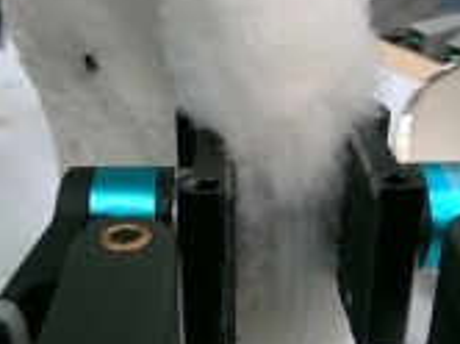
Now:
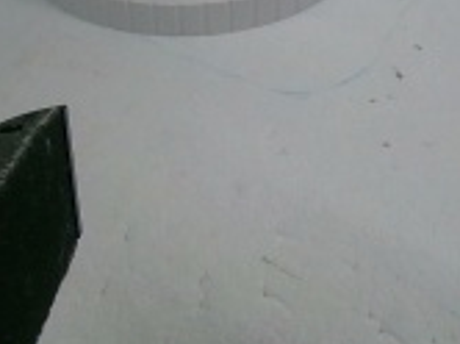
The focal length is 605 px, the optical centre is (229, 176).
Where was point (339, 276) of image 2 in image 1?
out of view
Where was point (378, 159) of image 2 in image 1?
out of view
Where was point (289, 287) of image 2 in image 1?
out of view
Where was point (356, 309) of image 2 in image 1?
out of view
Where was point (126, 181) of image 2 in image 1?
out of view
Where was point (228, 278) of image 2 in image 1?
out of view
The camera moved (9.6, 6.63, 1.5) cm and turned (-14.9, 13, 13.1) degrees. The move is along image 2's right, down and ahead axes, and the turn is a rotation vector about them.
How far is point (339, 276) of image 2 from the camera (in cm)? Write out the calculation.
In image 1: out of view, so can't triangulate
Depth ≈ 17.3 cm
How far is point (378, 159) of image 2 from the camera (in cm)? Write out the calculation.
In image 1: out of view, so can't triangulate
Depth ≈ 20.0 cm
